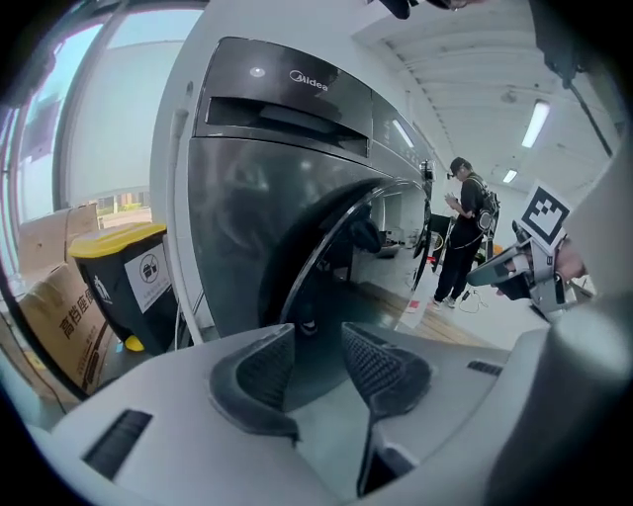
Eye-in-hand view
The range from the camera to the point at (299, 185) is 14.5 cm.
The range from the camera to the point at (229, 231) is 12.7 cm.
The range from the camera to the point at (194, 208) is 10.5 cm.
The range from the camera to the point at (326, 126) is 13.7 cm.
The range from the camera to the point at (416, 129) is 24.1 cm.
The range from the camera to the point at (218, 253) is 12.7 cm.
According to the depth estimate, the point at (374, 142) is 17.6 cm from the camera.
